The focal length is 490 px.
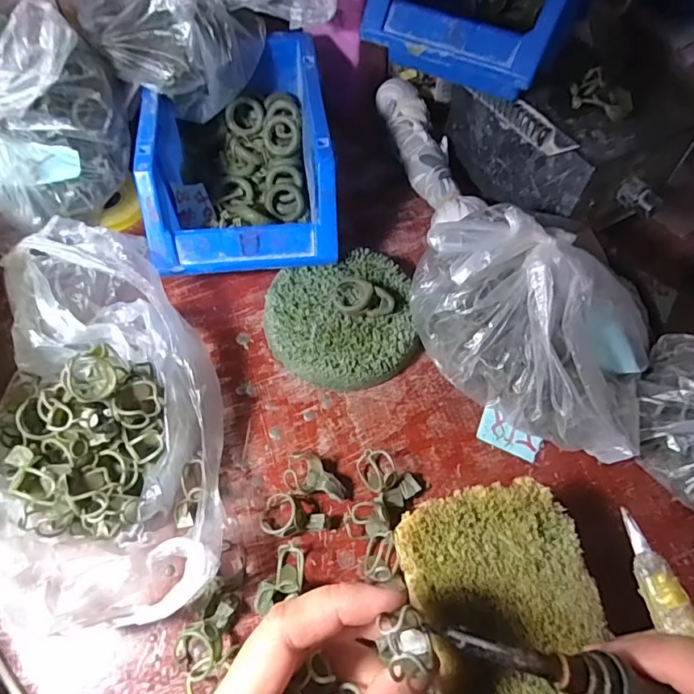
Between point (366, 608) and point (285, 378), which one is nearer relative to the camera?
point (366, 608)

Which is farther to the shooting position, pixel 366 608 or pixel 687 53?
pixel 687 53

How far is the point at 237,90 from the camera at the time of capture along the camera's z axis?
36.3 cm

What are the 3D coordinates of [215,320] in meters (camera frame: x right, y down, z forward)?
(-0.091, -0.018, 0.342)

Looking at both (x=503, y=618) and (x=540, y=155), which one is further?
(x=540, y=155)

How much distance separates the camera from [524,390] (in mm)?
291

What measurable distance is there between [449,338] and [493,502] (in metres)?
0.100

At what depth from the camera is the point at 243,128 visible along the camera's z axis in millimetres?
401

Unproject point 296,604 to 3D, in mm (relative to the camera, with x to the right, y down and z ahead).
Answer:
(-19, 96, 183)

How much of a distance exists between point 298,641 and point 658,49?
1.781ft

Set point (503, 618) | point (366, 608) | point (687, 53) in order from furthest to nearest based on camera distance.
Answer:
1. point (687, 53)
2. point (503, 618)
3. point (366, 608)

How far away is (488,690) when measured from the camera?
0.216 meters

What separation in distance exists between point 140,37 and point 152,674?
0.365 meters

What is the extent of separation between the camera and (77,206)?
1.100 feet

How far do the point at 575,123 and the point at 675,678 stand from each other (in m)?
0.309

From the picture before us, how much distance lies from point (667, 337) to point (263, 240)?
265 millimetres

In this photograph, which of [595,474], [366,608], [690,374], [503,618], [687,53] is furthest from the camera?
[687,53]

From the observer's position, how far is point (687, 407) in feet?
0.907

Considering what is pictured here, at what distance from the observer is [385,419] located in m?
0.317

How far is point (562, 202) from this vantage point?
339 millimetres

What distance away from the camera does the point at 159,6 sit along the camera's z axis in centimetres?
30.4

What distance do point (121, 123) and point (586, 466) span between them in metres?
0.385

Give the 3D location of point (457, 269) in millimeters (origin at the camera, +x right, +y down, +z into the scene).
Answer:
(63, -44, 281)
